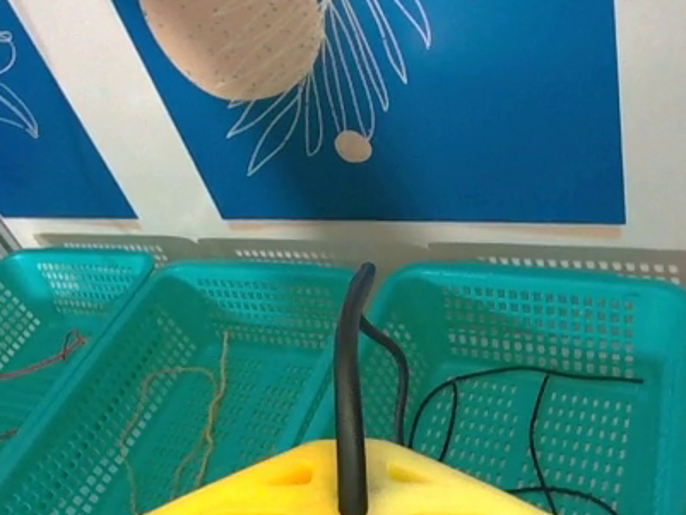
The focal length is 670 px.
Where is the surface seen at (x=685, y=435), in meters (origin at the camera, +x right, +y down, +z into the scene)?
(0.220, 0.114, 0.433)

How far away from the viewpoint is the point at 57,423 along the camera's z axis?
62.7cm

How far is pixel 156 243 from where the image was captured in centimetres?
82.8

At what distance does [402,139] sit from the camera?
1.910 feet

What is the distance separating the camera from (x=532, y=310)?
23.25 inches

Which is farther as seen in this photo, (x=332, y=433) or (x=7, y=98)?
(x=7, y=98)

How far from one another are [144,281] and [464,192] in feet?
1.219

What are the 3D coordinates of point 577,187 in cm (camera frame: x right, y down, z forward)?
(19.3, -5.8, 55.1)

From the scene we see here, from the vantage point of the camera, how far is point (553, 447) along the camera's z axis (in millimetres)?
566

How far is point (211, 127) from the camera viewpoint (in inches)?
25.84

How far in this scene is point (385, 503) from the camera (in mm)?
74

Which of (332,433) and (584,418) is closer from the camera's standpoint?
(332,433)

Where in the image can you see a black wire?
(349, 373)

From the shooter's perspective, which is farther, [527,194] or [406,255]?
[406,255]

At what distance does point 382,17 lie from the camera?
50.8cm

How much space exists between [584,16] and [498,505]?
1.474 ft

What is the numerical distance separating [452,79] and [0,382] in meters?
0.671

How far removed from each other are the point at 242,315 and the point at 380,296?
19.5 centimetres
